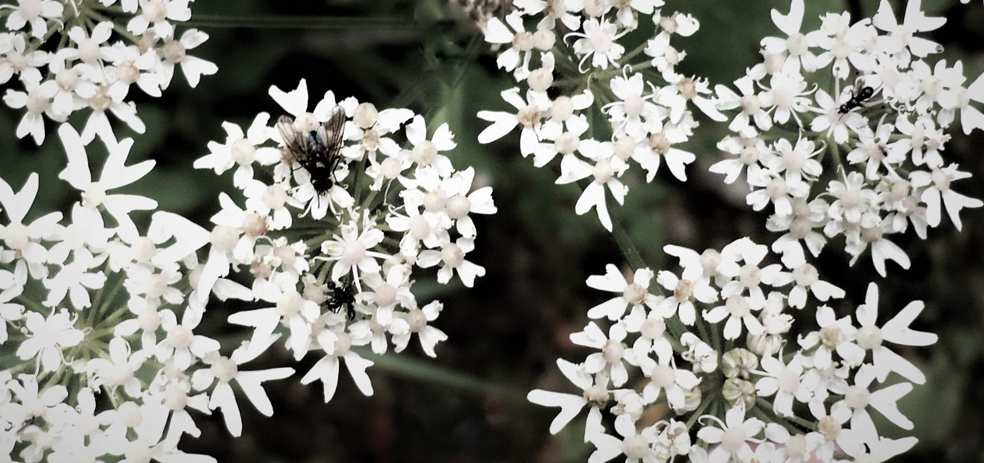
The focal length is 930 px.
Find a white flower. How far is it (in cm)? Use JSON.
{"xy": [106, 179], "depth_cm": 8.8}
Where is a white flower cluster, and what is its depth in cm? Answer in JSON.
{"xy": [342, 231], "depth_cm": 8.7}
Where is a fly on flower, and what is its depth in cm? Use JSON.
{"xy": [316, 146], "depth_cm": 8.7}
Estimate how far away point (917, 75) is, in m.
0.095
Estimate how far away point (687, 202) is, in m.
0.119
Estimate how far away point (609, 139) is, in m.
0.094
